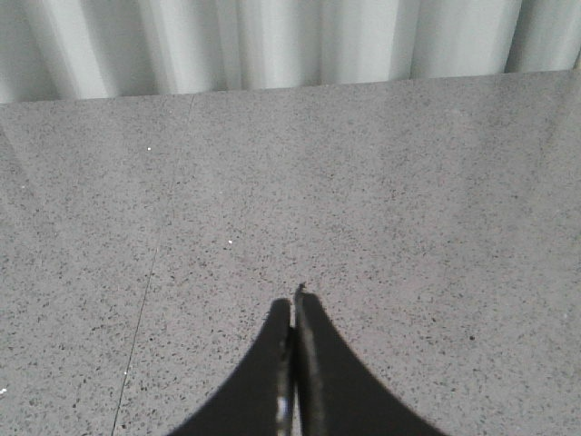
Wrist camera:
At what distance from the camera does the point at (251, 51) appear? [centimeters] 60.9 centimeters
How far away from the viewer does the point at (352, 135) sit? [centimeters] 52.7 centimeters
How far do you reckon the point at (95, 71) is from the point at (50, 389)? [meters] 0.436 meters
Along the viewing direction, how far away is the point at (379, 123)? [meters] 0.546 meters
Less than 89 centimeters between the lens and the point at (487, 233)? yes
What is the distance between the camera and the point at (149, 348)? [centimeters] 31.5 centimeters
